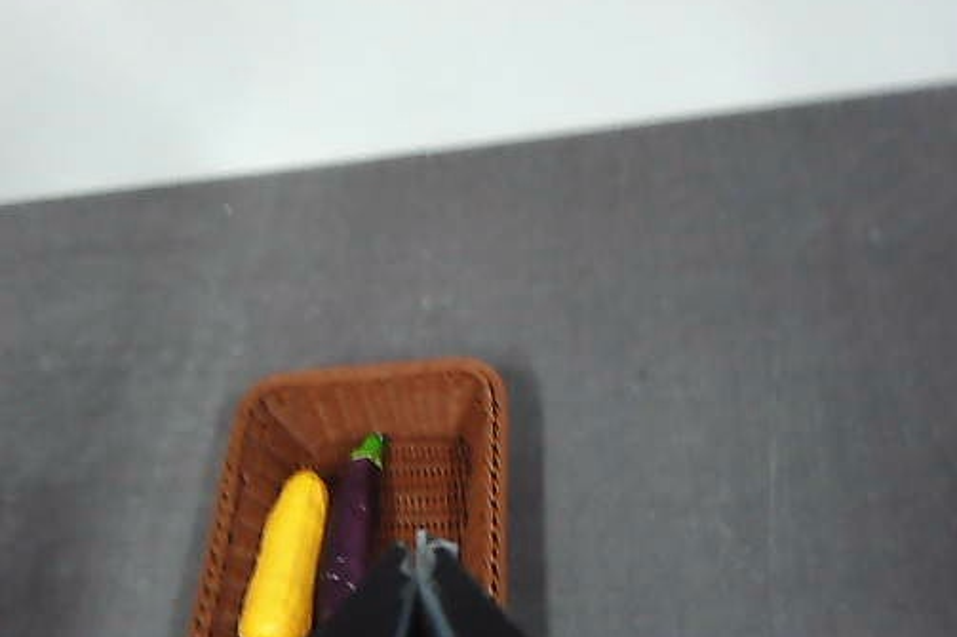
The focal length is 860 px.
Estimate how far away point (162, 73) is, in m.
0.757
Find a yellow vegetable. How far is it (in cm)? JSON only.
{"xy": [278, 609], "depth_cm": 52.7}
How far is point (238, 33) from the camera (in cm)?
72.0
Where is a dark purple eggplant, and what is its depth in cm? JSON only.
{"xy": [358, 487], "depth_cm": 57.7}
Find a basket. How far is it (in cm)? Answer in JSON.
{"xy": [442, 409], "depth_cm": 61.3}
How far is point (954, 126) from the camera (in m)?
0.711
